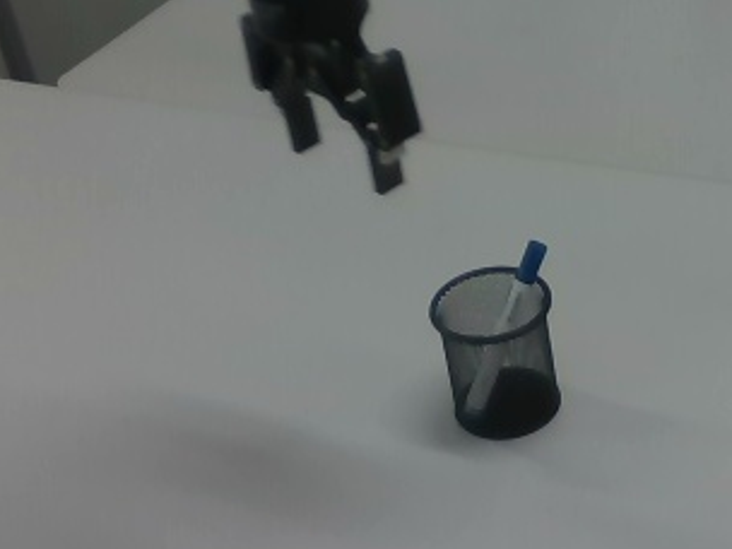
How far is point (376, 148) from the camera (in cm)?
93.4
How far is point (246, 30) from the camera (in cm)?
97.9
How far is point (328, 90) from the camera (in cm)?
92.8
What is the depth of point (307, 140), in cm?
102.1
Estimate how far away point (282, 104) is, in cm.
99.9
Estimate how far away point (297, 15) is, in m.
0.89
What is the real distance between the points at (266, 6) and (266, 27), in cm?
1.6
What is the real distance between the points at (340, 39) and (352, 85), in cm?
3.9
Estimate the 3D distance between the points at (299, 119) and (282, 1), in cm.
14.0
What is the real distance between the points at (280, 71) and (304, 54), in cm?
3.1
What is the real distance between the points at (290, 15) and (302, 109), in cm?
12.8
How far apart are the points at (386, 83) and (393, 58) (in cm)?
1.5
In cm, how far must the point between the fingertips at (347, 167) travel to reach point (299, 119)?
5.0
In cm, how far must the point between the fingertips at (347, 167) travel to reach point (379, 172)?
5.3
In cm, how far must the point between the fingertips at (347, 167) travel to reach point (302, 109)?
5.3
